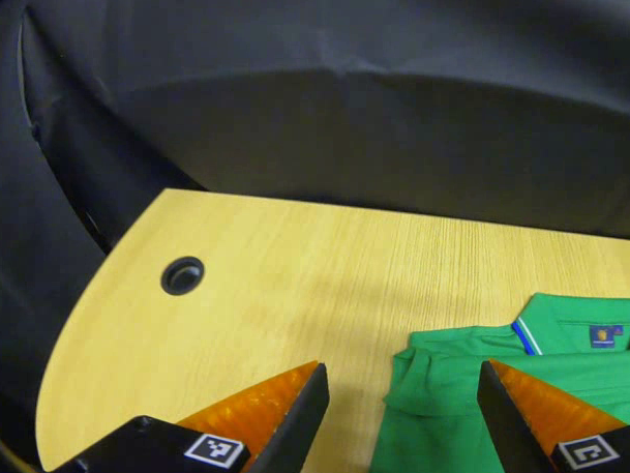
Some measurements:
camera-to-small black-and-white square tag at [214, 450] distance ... 7.2 cm
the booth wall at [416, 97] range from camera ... 25.2 cm
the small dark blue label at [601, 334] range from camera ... 20.3 cm
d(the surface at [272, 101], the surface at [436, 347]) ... 29.6 cm
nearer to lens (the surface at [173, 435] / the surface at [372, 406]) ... the surface at [173, 435]
